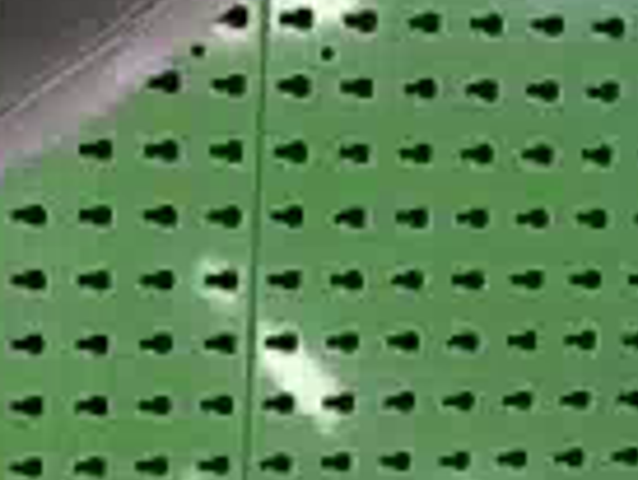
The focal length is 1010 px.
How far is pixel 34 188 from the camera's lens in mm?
749

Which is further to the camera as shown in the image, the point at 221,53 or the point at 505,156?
the point at 505,156

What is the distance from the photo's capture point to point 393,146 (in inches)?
32.85

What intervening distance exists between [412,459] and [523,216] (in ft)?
0.716

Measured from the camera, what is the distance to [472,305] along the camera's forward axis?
0.873m

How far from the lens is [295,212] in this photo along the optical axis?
2.702 ft

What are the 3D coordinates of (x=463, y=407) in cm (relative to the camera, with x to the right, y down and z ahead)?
(11.3, 13.9, 89.0)

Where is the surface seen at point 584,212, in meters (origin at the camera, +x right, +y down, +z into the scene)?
(0.207, -0.023, 0.895)

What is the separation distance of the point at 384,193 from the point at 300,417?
19.2cm

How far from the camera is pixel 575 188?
2.909 feet

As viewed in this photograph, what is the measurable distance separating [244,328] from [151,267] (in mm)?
91

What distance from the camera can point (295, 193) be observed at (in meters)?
0.813

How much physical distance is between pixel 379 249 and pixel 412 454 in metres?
0.176

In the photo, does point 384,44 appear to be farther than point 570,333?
No

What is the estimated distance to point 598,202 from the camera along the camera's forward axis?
0.894 meters

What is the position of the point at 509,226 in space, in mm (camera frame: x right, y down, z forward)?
(146, -12, 873)

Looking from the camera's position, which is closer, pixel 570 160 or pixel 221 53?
pixel 221 53

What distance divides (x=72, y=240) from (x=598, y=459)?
1.587ft

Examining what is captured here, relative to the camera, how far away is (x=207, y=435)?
2.686 feet

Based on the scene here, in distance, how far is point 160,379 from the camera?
31.51 inches

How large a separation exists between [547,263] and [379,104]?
194 mm
